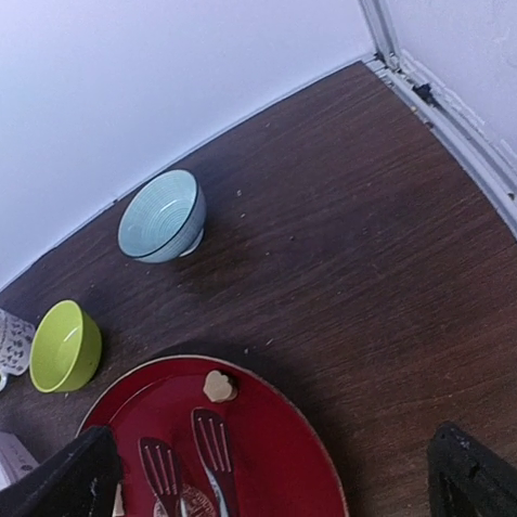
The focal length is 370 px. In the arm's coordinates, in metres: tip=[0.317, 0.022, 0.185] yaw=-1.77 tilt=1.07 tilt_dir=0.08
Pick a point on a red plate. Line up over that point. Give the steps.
Red plate: pixel (285, 470)
Spot straight below the gripper: (385, 455)
Offset right in the image ≈ -0.075 m
Offset up in the image ≈ -0.006 m
Image right, in the arm's axes = (cos(yaw), sin(yaw)) = (cos(-1.77), sin(-1.77)) = (-0.198, -0.980)
Image up, in the arm's axes = (-sin(yaw), cos(yaw)) = (0.980, -0.198)
Move = offset right · image right + offset up · image up = -0.075 · (-0.198, -0.980) + (-0.006) · (0.980, -0.198) = (0.009, 0.075) m
New position = tip + move = (0.317, 0.022) + (0.009, 0.075) = (0.326, 0.097) m
Length of the move = √(0.009² + 0.075²) = 0.076 m
Lined up already (within 0.02 m)? 0.076 ≥ 0.02, so no
